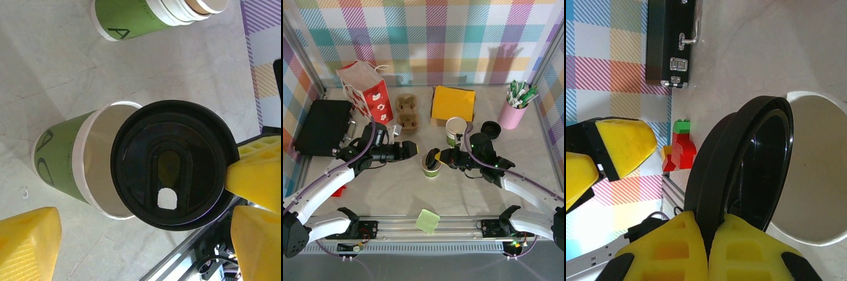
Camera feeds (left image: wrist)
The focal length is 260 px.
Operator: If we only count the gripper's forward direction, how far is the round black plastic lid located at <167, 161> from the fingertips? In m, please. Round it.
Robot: 0.07 metres
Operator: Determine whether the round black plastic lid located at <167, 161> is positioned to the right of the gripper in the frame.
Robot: yes
